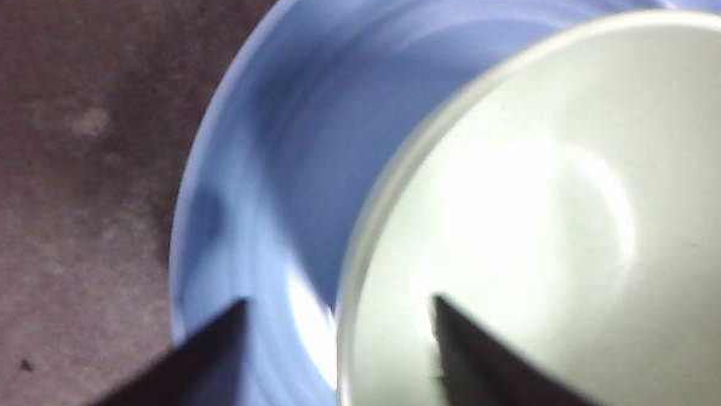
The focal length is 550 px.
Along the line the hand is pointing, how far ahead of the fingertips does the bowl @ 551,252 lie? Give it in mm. About 44 millimeters along the axis.
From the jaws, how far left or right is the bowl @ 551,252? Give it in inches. Roughly 2.5 inches to the right for the bowl @ 551,252.
